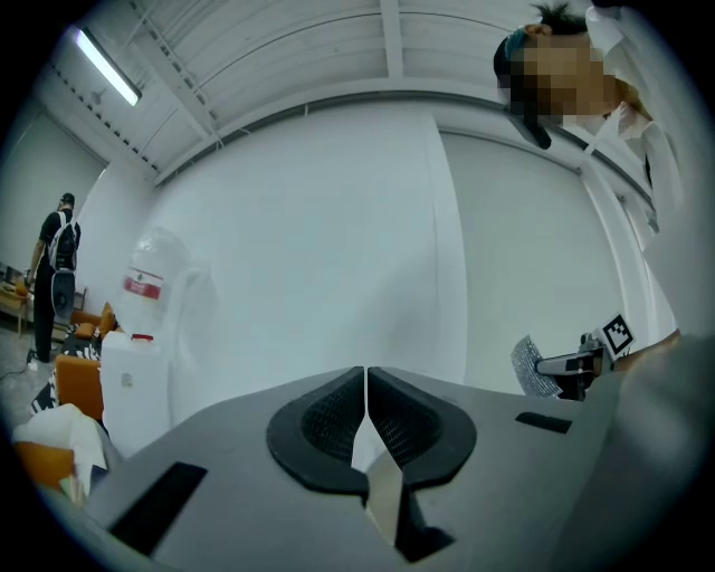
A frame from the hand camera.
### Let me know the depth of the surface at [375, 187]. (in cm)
64.3

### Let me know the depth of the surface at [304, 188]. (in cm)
71.0

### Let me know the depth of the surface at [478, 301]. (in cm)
58.5

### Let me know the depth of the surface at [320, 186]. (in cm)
69.7

